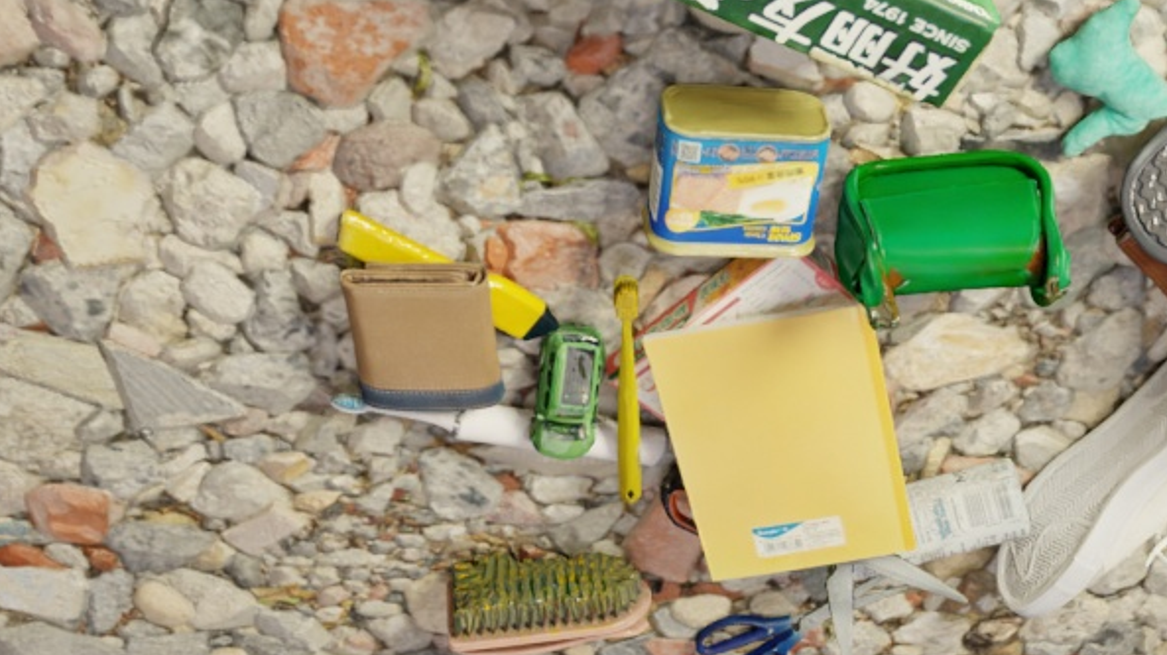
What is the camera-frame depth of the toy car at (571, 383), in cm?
115.3
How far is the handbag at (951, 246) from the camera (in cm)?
106.4
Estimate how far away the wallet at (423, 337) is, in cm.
110.0
